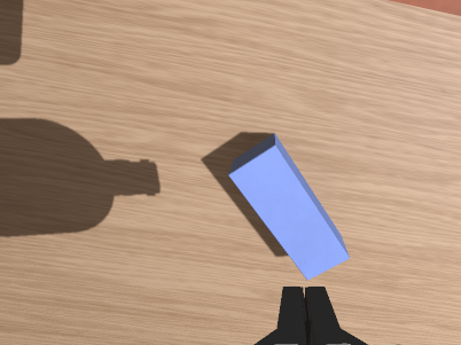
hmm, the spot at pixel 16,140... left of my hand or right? left
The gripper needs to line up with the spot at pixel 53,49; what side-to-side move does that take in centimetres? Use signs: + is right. -13.9
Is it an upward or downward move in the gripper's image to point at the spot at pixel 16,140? up
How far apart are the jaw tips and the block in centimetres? 9.8
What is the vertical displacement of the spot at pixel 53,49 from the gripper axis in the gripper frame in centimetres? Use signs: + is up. 7.6
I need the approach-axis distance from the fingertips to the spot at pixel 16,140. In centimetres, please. 12.9
